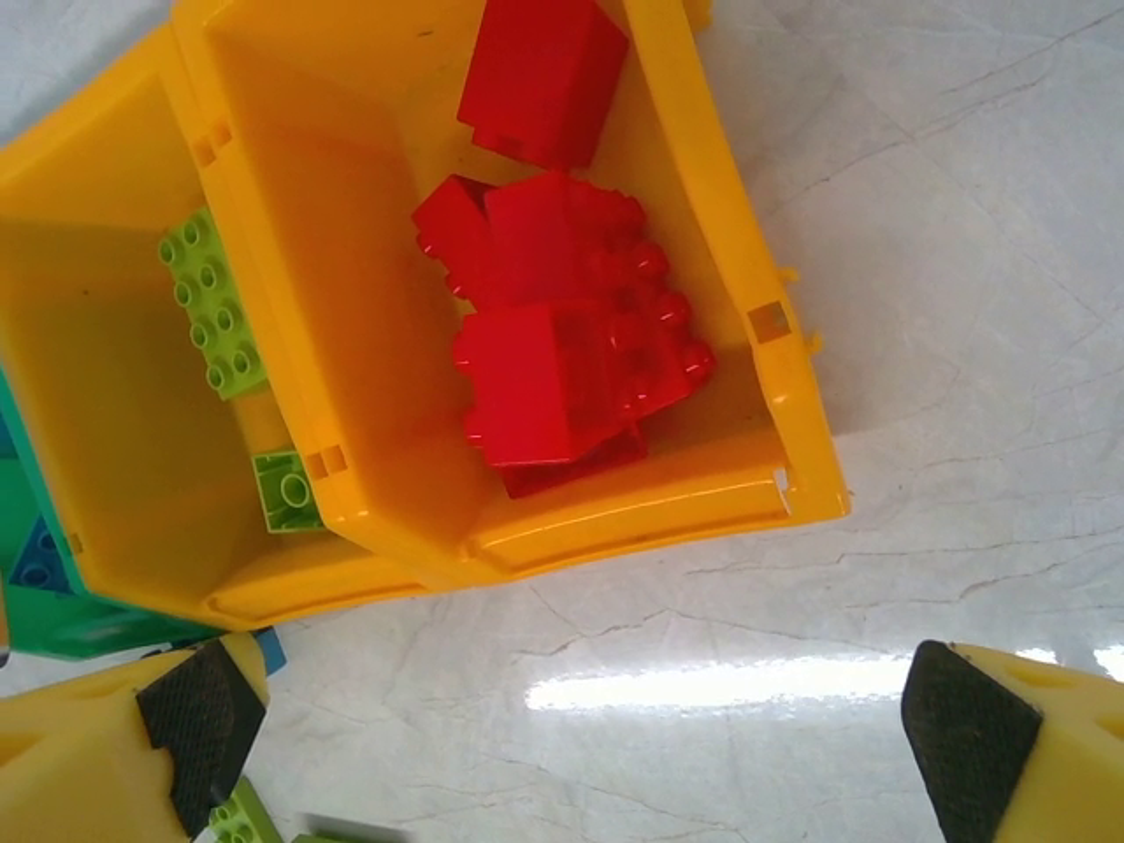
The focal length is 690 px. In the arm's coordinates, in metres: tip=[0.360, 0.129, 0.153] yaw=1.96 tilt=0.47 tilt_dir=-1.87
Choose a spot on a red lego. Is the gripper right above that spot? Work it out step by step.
Red lego: pixel (548, 60)
Where the gripper would land: (700, 498)
Error right in the picture ≈ -0.043 m
Error up in the picture ≈ 0.116 m
Picture right, in the arm's axes = (cos(yaw), sin(yaw)) = (cos(1.96), sin(1.96)) = (-0.379, 0.925)
Picture up, in the arm's axes = (-sin(yaw), cos(yaw)) = (-0.925, -0.379)
Move = error right · picture right + error up · picture up = -0.043 · (-0.379, 0.925) + 0.116 · (-0.925, -0.379) = (-0.091, -0.084) m
Goal = tip + move = (0.360, 0.129) + (-0.091, -0.084) = (0.269, 0.045) m
Distance to move = √((-0.091)² + (-0.084)²) = 0.124 m
Lined up (within 0.02 m)? 0.124 ≥ 0.02, so no
